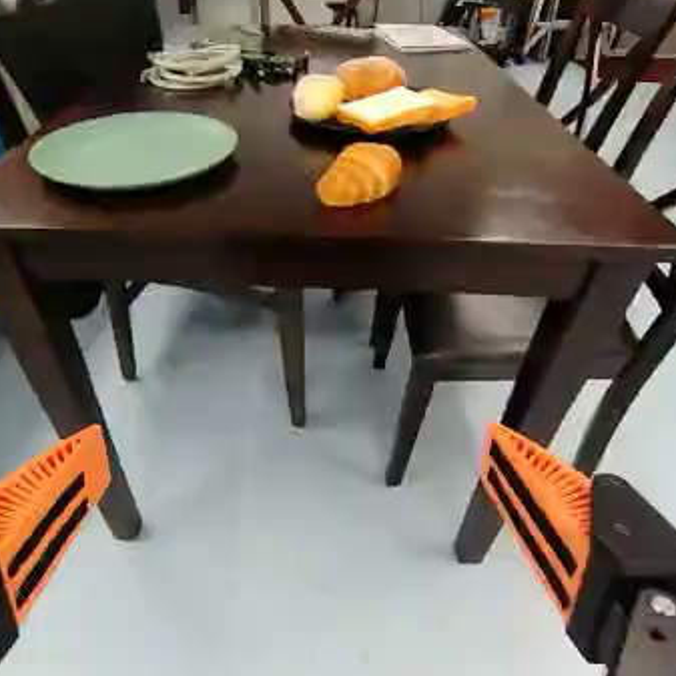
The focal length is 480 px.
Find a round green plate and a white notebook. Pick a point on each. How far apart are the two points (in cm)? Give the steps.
Round green plate: pixel (123, 151), depth: about 62.8 cm
White notebook: pixel (414, 39), depth: about 117.7 cm
Difference in the image plane: about 71.5 cm
Depth difference = 117.7 - 62.8 = 54.9 cm
Total distance = sqrt(difference in the image plane^2 + depth difference^2) = sqrt(71.5^2 + 54.9^2) = 90.1 cm
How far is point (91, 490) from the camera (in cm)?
17.0
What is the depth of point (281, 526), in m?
1.008
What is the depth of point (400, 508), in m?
1.039
